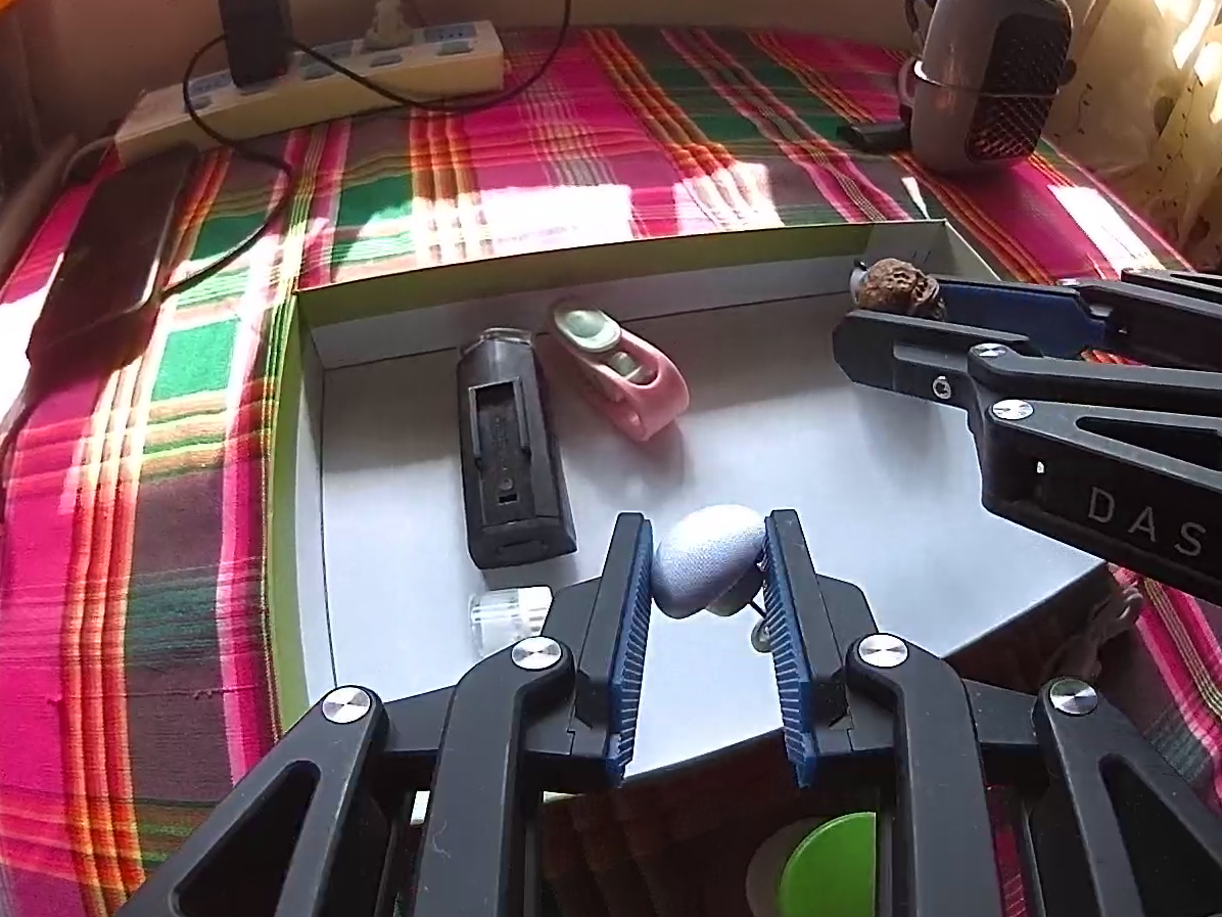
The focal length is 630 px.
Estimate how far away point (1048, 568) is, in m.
0.18
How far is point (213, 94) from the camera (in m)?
0.27
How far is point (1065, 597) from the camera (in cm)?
17.1
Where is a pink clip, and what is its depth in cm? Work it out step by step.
Position in the image: (627, 379)
Edges: (553, 307), (672, 421)
Span in pixels = √((672 - 553)² + (421 - 307)²) = 165 px
Real span ≈ 5.0 cm
Distance from the camera = focal length × real span / span in pixels = 630 × 5.0 / 165 = 19.1 cm
